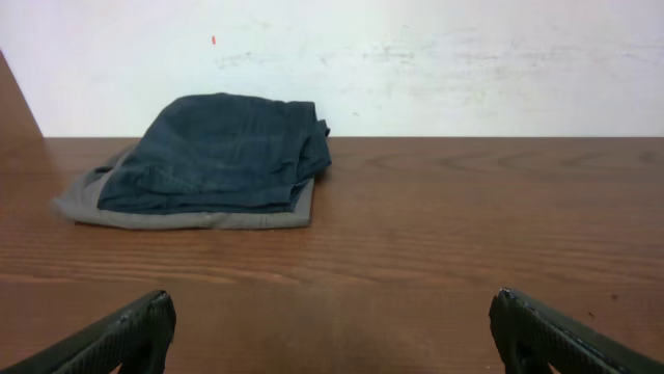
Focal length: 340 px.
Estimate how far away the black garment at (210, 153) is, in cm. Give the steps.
Actual size ≈ 24.5 cm
Opposite edges: (131, 154), (328, 152)
Size in the image = √((328 − 131)² + (154 − 152)²) = 197 px
Depth = focal length × actual size ÷ size in the image = 340 × 24.5 ÷ 197 = 42.3 cm
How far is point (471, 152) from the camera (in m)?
0.561
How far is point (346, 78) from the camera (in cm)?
55.9
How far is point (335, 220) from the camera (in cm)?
40.3
